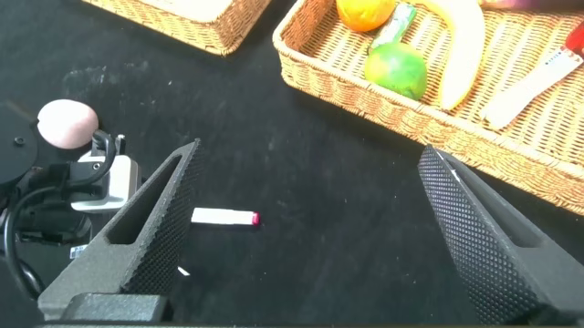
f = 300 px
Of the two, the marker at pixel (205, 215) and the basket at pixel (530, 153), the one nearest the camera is the basket.
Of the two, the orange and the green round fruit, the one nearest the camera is the green round fruit.
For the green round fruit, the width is 6.6 centimeters.
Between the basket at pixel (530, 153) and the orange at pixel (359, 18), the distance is 24.1 centimeters.
